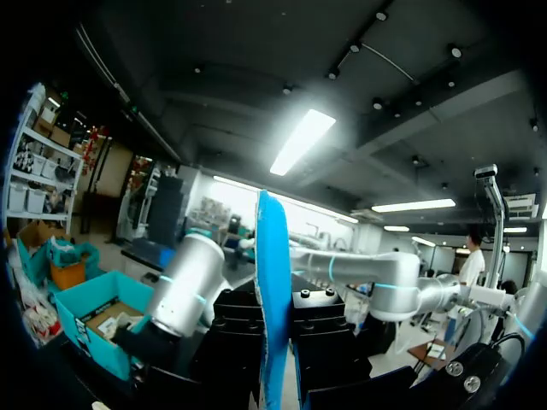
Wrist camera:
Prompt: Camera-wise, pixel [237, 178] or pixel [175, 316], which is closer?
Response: pixel [175, 316]

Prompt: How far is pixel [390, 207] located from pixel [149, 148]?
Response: roughly 7.0m

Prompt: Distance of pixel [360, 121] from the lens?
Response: roughly 2.5m

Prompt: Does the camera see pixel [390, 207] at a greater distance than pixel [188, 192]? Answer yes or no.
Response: yes

